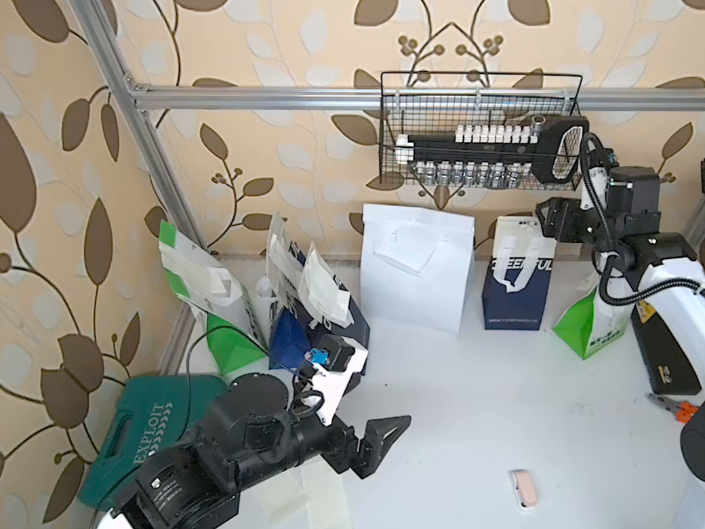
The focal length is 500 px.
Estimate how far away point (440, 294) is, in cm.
101.7
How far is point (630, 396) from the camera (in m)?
0.98
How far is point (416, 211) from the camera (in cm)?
99.6
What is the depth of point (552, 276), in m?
0.99
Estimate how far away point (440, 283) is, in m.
1.00
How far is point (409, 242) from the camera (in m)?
1.01
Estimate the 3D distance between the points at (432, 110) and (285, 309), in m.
0.46
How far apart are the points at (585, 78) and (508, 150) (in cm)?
21.1
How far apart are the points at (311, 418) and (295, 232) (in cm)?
74.8
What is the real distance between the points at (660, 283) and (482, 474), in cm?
46.6
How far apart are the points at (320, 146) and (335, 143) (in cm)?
3.2
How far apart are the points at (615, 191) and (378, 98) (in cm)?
46.7
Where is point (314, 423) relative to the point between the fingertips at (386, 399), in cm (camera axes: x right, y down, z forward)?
-7.2, 1.0, -9.2
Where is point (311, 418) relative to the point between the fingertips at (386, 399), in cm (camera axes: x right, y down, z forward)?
-7.6, 0.4, -9.1
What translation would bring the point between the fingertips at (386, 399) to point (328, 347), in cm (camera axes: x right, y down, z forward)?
-5.5, -7.4, -11.0
